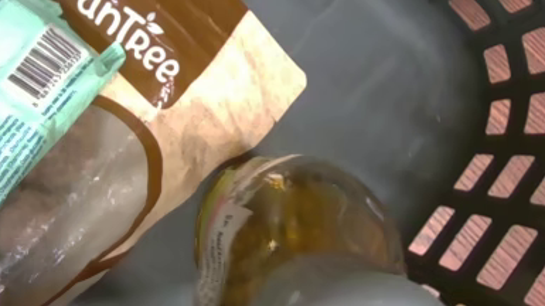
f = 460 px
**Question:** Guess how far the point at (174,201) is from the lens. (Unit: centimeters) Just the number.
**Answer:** 20.5

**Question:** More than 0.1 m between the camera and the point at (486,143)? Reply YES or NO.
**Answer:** YES

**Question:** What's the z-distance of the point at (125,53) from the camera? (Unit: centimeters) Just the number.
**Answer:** 17.8

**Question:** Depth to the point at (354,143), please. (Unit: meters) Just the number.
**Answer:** 0.230

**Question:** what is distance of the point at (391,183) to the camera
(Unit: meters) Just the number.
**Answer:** 0.232

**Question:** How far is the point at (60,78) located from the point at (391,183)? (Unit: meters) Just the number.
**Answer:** 0.157

